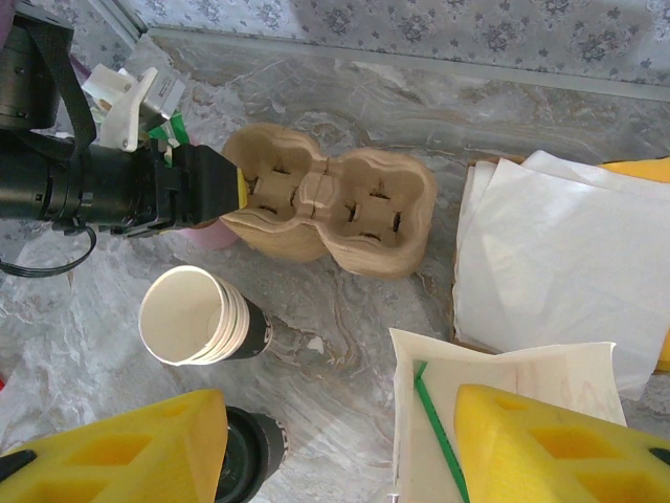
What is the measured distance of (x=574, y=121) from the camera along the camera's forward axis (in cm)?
50.6

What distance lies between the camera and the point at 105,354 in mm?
559

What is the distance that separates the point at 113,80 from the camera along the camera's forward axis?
322mm

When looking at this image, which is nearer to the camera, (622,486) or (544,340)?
(622,486)

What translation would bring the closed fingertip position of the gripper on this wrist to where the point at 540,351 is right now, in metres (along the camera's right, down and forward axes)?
(0.099, 0.013, 0.106)

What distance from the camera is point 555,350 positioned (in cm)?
19.9

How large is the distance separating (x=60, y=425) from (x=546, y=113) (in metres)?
0.759

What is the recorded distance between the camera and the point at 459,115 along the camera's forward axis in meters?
0.545

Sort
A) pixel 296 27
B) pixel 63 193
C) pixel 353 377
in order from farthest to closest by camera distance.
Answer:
pixel 296 27, pixel 353 377, pixel 63 193

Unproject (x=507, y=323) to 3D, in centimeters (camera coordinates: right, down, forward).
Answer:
(17.3, 7.2, 41.1)

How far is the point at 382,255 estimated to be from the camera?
372 millimetres

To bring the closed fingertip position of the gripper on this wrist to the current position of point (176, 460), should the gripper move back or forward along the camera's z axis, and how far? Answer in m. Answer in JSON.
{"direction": "back", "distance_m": 0.026}

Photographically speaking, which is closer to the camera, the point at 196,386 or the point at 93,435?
the point at 93,435

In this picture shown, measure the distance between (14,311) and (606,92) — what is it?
89.6cm

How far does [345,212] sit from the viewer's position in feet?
1.335

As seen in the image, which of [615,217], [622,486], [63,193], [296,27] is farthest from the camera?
[296,27]

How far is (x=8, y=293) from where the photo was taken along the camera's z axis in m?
0.632

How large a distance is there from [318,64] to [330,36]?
51mm

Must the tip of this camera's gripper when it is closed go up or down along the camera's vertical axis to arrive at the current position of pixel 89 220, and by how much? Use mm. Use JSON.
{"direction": "up", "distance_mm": 57}

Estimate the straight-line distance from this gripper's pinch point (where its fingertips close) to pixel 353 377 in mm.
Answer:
396

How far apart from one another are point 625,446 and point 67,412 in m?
0.659

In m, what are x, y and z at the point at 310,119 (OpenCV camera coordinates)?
(-0.038, -0.194, 0.599)

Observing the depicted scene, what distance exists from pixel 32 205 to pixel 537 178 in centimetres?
45.7

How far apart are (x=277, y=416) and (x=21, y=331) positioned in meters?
0.427

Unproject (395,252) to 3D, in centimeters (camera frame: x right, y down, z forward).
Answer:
(5.3, 0.0, 36.9)

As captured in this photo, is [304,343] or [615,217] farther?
[304,343]

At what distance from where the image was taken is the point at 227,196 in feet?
1.060
